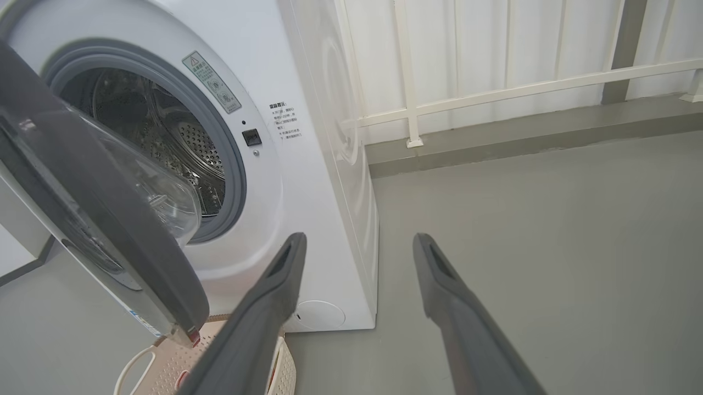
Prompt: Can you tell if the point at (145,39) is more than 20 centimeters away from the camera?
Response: yes

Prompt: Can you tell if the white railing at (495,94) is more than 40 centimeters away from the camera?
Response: yes

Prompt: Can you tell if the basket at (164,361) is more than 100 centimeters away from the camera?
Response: no

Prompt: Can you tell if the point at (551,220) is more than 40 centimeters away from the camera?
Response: yes

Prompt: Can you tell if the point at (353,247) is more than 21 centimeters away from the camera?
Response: yes

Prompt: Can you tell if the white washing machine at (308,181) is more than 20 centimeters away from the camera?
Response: yes

